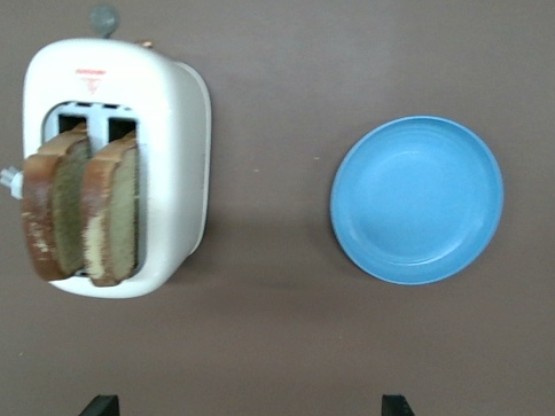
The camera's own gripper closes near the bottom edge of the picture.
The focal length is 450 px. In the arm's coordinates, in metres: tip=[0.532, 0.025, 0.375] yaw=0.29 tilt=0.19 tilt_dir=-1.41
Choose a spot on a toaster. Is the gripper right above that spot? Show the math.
Toaster: at (176, 169)
Spot straight below the gripper: (278, 199)
Error right in the image: about -0.083 m
Error up in the image: about 0.057 m
Image right, in the arm's axes = (cos(yaw), sin(yaw)) = (cos(0.29), sin(0.29)) = (0.958, 0.286)
Image up, in the arm's axes = (-sin(yaw), cos(yaw)) = (-0.286, 0.958)
Move = error right * image right + error up * image up = -0.083 * (0.958, 0.286) + 0.057 * (-0.286, 0.958) = (-0.096, 0.031) m
Target = tip + move = (0.532, 0.025) + (-0.096, 0.031) = (0.436, 0.056) m
Length of the move = sqrt((-0.096)^2 + 0.031^2) = 0.101 m
Lined up (within 0.02 m)? 0.101 >= 0.02, so no
